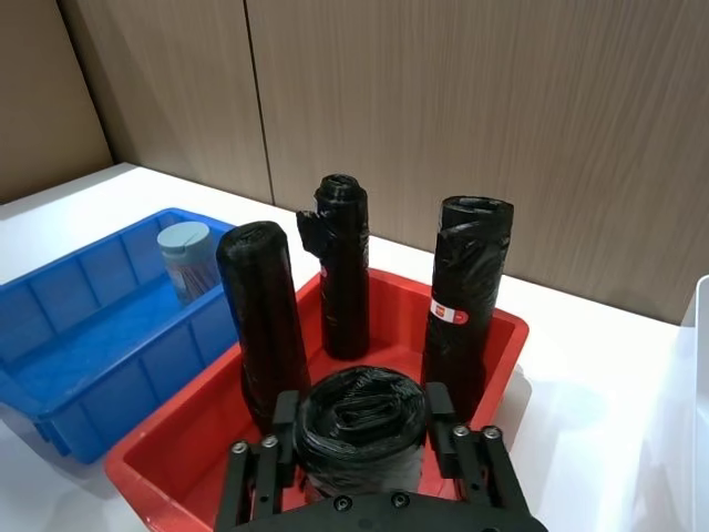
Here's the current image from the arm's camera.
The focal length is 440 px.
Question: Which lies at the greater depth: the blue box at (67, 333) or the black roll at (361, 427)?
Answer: In this photo, of the blue box at (67, 333) and the black roll at (361, 427), the more distant one is the blue box.

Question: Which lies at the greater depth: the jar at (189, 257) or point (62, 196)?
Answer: In this photo, of the jar at (189, 257) and point (62, 196), the more distant one is point (62, 196).

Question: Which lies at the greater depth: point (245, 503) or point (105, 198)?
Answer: In this photo, of point (245, 503) and point (105, 198), the more distant one is point (105, 198).

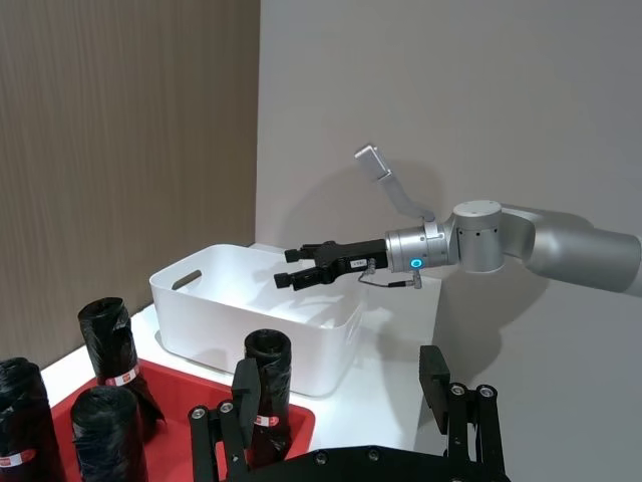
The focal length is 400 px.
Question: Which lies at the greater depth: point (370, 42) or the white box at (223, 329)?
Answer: In this photo, of point (370, 42) and the white box at (223, 329), the more distant one is point (370, 42).

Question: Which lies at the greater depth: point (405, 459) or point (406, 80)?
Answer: In this photo, of point (405, 459) and point (406, 80), the more distant one is point (406, 80).

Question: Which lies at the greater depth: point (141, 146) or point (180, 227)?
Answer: In this photo, of point (141, 146) and point (180, 227), the more distant one is point (180, 227).

